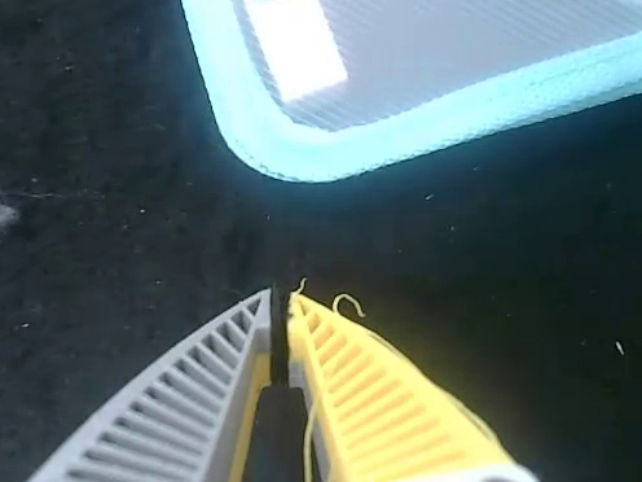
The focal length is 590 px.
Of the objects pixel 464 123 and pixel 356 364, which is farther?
pixel 464 123

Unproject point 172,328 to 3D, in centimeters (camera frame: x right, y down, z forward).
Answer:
(-3.7, 2.2, 15.0)

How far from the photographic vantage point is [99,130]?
0.522 feet

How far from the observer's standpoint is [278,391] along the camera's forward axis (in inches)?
5.67

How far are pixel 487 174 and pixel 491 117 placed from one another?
0.017 metres

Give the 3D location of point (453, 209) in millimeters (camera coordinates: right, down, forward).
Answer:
(34, -8, 150)

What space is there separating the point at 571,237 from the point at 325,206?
0.063m

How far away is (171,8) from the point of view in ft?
0.533

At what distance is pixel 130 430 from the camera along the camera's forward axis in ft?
0.290

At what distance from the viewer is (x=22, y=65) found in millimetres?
163

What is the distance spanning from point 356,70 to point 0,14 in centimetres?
10.1

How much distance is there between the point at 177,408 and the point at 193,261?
6.3 centimetres

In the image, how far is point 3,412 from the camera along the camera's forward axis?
0.149 meters

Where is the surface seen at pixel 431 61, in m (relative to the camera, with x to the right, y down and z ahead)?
(0.029, -0.047, 0.154)

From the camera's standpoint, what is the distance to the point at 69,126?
15.9 centimetres

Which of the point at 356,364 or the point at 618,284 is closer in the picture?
the point at 356,364

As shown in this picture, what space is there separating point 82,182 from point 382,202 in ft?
0.259

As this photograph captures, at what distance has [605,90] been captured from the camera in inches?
5.40

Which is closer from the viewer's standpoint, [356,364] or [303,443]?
[356,364]

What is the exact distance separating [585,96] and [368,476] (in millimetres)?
103

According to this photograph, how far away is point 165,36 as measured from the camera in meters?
0.162
